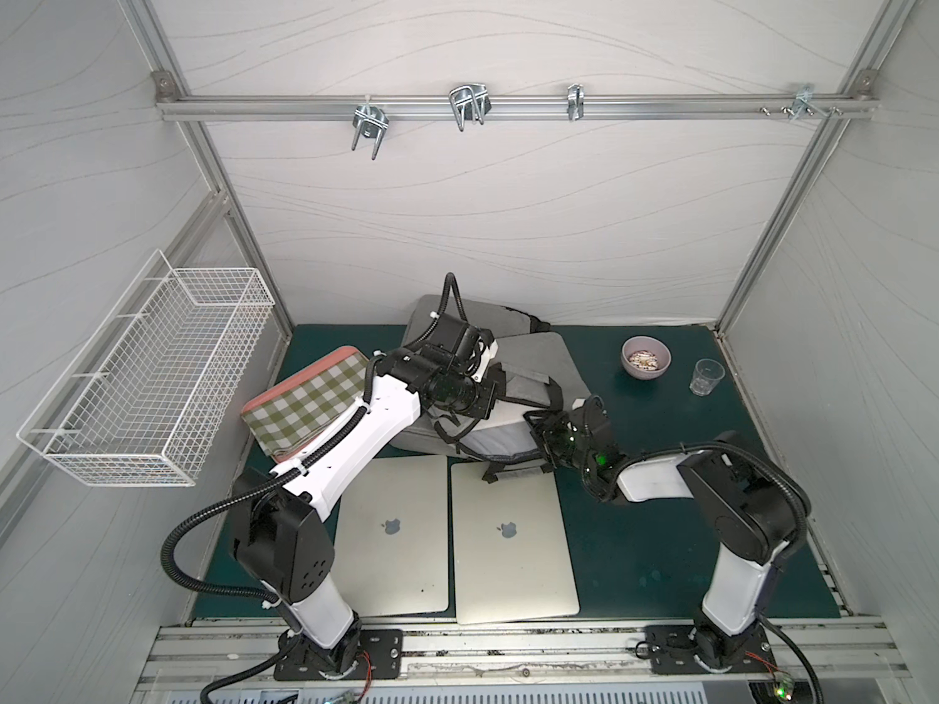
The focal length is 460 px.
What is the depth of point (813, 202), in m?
0.95
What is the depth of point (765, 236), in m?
1.05
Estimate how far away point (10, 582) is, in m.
0.54
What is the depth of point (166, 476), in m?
0.59
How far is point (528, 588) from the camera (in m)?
0.81
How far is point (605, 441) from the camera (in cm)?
76.2
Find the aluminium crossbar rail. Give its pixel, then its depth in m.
(165, 108), 0.783 m
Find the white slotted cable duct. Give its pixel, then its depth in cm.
(435, 703), 71.8 cm
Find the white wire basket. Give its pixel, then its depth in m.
(144, 400), 0.697 m
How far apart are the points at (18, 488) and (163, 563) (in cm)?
26.0
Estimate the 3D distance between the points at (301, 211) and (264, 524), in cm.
74.4
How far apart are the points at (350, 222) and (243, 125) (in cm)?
25.7
